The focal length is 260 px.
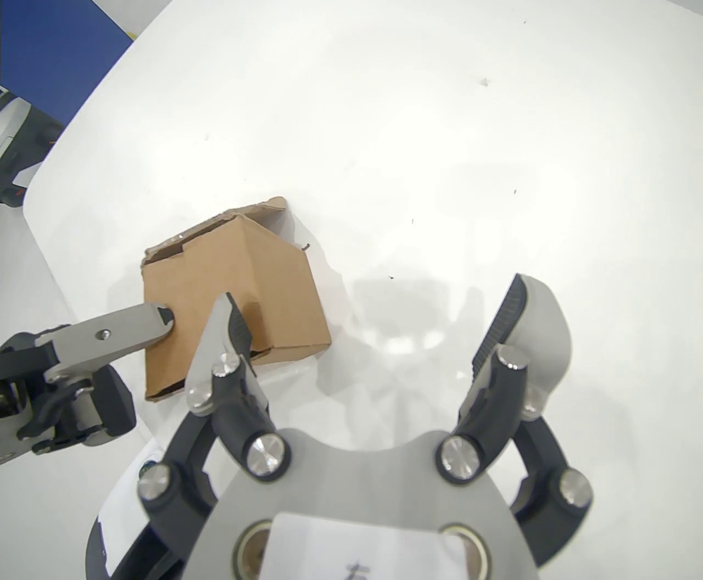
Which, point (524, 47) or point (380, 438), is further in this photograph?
point (524, 47)

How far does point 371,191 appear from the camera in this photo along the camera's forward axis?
0.221 metres

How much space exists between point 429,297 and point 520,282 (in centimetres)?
10.1

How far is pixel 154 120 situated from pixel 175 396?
328 millimetres

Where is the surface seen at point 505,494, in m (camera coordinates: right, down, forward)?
(0.089, 0.133, 0.157)

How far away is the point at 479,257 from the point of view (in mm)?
191

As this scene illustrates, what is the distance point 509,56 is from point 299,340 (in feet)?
0.963

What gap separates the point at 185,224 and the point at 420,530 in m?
0.298

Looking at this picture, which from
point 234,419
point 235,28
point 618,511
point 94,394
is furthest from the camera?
point 235,28

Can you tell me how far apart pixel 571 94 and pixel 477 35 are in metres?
0.104

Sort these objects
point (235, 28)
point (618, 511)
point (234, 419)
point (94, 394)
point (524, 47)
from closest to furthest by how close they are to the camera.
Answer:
point (234, 419) < point (618, 511) < point (94, 394) < point (524, 47) < point (235, 28)

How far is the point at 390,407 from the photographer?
0.182 m

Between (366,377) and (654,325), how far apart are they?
0.621ft

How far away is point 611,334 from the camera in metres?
0.164

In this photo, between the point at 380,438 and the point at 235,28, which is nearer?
the point at 380,438

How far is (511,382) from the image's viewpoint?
2.68 inches

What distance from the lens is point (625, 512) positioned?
141mm

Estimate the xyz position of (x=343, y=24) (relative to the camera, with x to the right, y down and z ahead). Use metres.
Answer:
(-0.019, -0.276, 0.273)

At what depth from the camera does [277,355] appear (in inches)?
5.73

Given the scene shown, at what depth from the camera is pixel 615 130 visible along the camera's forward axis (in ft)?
0.625

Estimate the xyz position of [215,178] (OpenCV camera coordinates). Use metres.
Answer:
(-0.148, -0.102, 0.262)

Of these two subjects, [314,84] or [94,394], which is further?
[314,84]

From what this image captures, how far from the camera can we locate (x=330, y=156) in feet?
0.778
